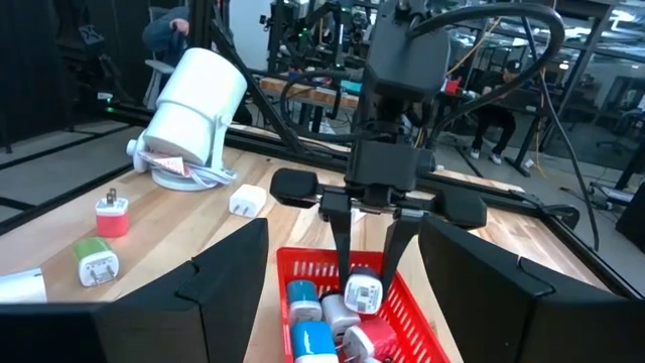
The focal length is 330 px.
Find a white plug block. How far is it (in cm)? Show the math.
Position in the image: (247, 201)
Edge pixels: (231, 197), (264, 204)
Span in the image = √((264 − 231)² + (204 − 197)²) = 34 px
True span ≈ 4.7 cm
Depth = focal length × true span / span in the image = 330 × 4.7 / 34 = 45.6 cm
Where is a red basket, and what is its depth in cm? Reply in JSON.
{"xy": [305, 263], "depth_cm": 31.7}
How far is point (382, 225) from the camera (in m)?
0.505
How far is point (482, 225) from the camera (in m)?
0.269
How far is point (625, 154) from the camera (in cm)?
365.2
